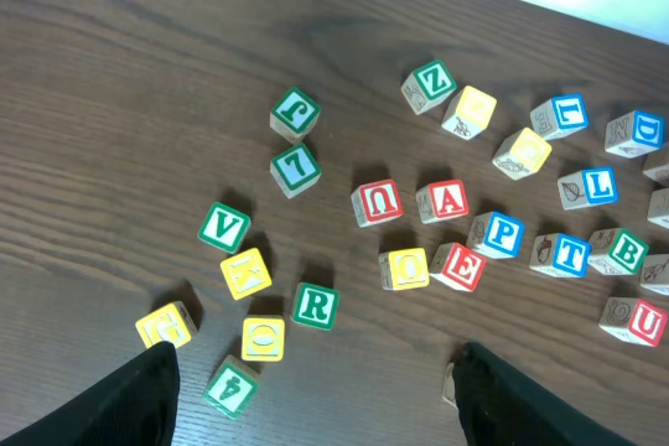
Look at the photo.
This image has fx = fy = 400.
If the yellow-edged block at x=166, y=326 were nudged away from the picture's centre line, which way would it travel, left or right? left
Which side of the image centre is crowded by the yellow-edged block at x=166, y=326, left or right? left
